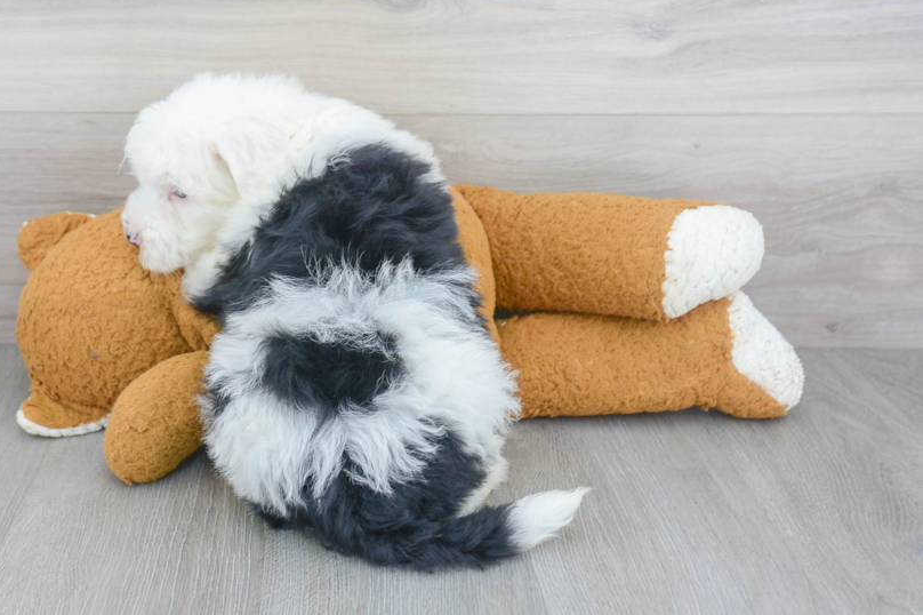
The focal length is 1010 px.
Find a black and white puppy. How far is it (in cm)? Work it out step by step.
Position in the image: (335, 321)
Edge pixels: (198, 78), (468, 565)
Size in pixels = √((468 - 198)² + (565 - 78)²) = 557 px
Real size ≈ 34.5 cm
Distance from the camera = focal length · real size / size in pixels = 1010 · 34.5 / 557 = 62.6 cm
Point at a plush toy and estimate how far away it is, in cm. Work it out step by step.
Position in the image: (537, 306)
Edge pixels: (17, 341), (748, 301)
Size in pixels = √((748 - 17)² + (341 - 301)²) = 732 px
Real size ≈ 54.6 cm
Distance from the camera = focal length · real size / size in pixels = 1010 · 54.6 / 732 = 75.3 cm
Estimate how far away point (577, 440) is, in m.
0.75
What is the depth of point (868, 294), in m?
0.87
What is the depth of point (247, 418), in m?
0.61
